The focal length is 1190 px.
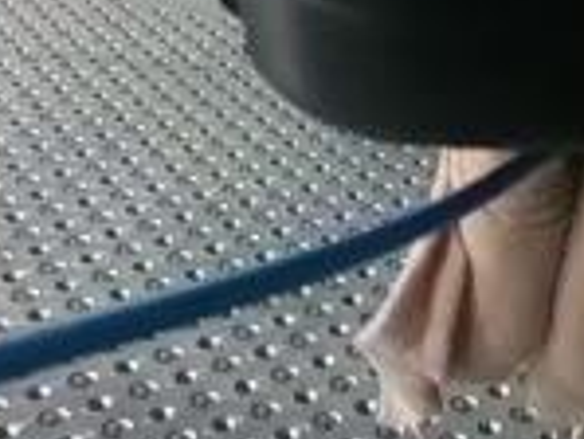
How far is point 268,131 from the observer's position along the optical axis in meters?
0.567

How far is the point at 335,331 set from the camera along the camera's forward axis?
42.5cm

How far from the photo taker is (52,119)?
57.3cm

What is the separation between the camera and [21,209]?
1.625 ft

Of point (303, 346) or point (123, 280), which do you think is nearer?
point (303, 346)

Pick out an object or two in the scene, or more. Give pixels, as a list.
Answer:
- blue cable (25, 346)

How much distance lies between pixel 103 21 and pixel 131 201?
21.4 cm

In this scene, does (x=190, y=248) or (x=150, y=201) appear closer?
(x=190, y=248)

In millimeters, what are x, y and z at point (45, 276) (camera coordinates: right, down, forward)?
(-88, 21, 452)

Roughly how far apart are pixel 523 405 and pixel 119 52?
343mm

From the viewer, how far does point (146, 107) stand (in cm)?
58.6

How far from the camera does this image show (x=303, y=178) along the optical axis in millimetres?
526

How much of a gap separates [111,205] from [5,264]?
54 mm

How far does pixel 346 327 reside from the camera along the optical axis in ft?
1.389

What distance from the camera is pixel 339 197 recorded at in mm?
510

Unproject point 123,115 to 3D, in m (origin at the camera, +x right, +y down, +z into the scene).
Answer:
(-0.077, -0.048, 0.577)

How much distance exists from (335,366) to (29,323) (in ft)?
0.346

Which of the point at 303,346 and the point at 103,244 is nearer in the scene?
the point at 303,346
